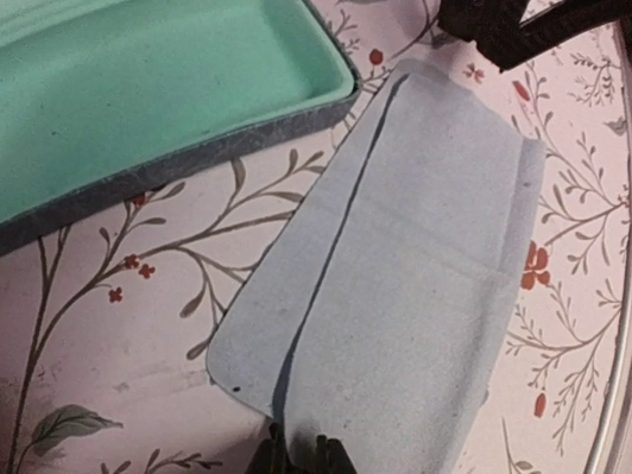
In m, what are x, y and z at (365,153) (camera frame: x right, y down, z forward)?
(0.015, -0.026, 0.125)

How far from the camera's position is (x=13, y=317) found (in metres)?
0.086

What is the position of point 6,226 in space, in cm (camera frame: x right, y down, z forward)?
(-7.4, -0.3, 7.8)

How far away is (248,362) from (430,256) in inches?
2.44

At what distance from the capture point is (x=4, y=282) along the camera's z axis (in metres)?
0.088

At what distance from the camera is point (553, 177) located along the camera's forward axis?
0.477 ft

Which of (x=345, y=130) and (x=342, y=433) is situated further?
(x=345, y=130)

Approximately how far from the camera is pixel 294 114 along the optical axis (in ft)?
0.336

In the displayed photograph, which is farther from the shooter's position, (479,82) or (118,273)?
(479,82)

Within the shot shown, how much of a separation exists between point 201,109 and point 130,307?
0.060 meters

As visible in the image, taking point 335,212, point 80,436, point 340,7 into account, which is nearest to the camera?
point 80,436

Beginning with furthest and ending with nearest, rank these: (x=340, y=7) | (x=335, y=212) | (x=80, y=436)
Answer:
(x=340, y=7)
(x=335, y=212)
(x=80, y=436)

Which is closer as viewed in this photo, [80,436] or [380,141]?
[80,436]

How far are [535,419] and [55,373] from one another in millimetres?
148

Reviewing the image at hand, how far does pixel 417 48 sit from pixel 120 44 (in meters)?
0.110

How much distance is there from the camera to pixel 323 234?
4.48 inches

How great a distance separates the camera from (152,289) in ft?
0.322

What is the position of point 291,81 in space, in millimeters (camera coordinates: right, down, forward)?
(-7, -49, 122)

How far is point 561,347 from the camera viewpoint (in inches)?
4.92

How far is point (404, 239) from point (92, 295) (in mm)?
90

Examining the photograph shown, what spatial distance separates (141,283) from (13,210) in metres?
0.044

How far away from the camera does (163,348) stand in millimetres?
95

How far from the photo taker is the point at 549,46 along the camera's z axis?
10.6 centimetres
